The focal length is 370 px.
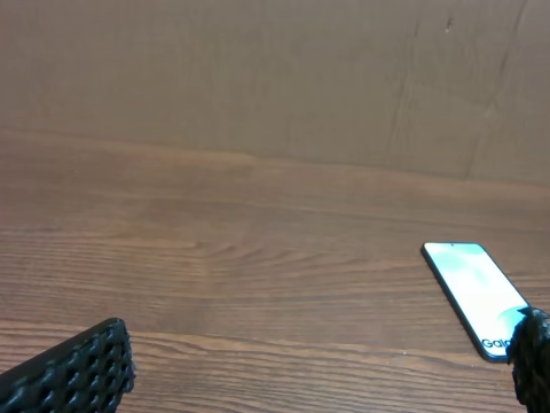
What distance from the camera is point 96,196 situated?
0.477 metres

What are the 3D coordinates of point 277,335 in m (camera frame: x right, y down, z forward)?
(0.003, 0.105, 0.305)

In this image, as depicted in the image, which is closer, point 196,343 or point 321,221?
point 196,343

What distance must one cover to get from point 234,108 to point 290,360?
1.369ft

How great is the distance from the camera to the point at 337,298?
345 mm

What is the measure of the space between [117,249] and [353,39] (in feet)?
1.374

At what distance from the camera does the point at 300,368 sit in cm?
27.9

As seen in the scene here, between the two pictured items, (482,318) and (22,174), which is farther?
(22,174)

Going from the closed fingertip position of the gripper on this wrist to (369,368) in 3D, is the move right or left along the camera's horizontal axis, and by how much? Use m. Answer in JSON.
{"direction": "right", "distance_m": 0.065}

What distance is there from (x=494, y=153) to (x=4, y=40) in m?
0.772

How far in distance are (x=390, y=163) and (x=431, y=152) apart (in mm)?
71

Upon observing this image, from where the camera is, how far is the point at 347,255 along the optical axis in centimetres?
40.4

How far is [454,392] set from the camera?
10.42 inches

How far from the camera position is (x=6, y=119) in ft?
2.075

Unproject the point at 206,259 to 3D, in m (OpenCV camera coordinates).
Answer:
(-0.067, 0.054, 0.383)

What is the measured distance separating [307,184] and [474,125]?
293 mm

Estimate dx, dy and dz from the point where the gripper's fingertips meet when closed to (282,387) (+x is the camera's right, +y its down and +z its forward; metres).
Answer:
(-0.003, 0.095, 0.171)

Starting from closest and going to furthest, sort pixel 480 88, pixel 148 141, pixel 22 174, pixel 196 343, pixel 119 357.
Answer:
pixel 119 357 → pixel 196 343 → pixel 22 174 → pixel 480 88 → pixel 148 141

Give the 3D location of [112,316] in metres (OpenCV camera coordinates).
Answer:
(-0.131, 0.089, 0.315)

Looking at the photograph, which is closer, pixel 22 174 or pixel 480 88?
pixel 22 174

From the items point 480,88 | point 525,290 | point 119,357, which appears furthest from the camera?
point 480,88

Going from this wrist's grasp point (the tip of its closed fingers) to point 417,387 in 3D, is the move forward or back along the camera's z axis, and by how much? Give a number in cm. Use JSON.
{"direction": "forward", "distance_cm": 17.4}

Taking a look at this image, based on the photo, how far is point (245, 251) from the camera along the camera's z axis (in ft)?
1.306

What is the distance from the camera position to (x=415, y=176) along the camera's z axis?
0.600m

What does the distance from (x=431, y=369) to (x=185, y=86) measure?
50.5cm

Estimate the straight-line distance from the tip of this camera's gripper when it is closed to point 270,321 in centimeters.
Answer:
23.2

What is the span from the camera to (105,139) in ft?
2.084
